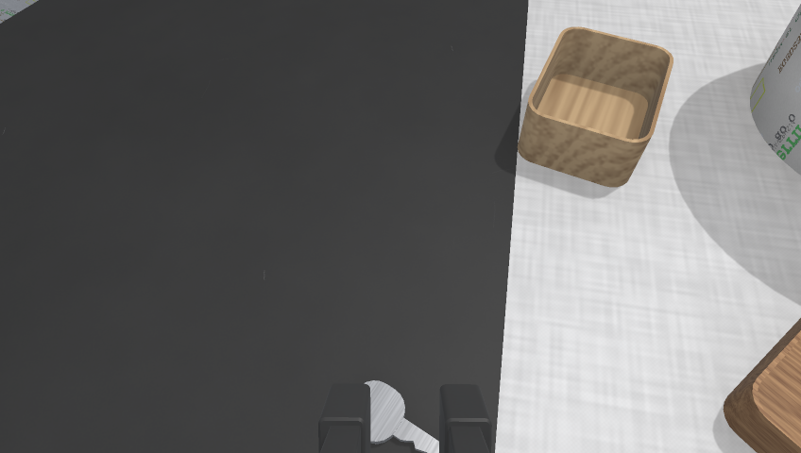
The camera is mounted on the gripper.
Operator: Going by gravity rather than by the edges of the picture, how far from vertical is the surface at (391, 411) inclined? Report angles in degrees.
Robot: 90
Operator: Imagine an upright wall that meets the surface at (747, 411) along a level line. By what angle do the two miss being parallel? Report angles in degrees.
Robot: 0
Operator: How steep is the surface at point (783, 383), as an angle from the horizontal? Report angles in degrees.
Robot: 0
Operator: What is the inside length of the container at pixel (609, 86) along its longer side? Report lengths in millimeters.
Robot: 66
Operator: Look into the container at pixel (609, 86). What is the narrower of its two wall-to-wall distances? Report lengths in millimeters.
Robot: 51
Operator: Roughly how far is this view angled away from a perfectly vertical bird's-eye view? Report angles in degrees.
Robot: 35
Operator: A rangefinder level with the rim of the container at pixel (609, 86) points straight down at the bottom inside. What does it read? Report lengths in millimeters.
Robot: 28
